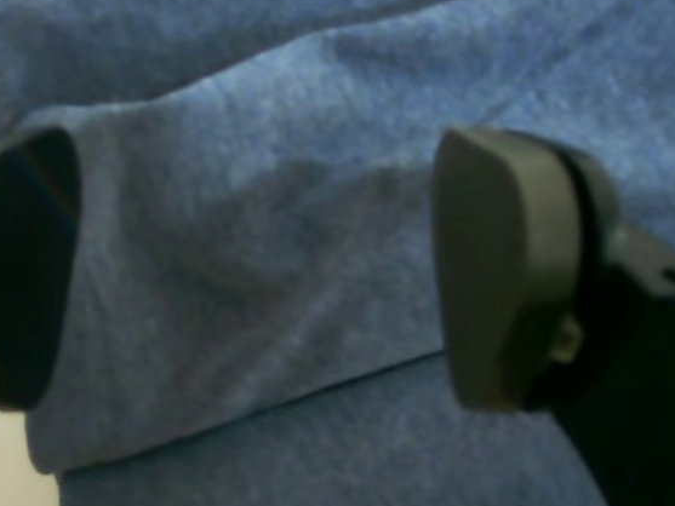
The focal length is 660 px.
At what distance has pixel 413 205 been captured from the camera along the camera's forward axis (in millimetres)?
152

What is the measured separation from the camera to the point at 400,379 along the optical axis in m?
0.160

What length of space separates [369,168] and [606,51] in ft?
0.199

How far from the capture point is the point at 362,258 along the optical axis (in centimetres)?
15.3

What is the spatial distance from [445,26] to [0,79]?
0.346 feet

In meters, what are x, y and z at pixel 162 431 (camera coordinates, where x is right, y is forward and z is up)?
(-0.042, 0.157, -0.043)

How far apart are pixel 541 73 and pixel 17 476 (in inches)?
6.27

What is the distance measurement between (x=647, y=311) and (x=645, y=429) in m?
0.013

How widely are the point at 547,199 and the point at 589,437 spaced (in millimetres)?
32

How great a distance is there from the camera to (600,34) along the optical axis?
154 millimetres

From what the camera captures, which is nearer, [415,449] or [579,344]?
[579,344]

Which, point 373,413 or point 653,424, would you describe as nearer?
point 653,424

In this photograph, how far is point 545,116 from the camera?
0.506 feet

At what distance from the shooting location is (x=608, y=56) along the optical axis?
0.155m

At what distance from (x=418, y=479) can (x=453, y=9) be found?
111 millimetres

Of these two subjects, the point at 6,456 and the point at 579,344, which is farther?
the point at 6,456

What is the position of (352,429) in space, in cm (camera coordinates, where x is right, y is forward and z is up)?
(0.3, 16.0, -4.2)

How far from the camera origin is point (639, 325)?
7.4 centimetres

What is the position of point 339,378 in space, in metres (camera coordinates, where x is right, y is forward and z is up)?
(0.000, 0.158, -0.029)

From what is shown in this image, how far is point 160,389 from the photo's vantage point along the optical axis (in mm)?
156

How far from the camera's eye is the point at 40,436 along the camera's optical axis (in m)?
0.156
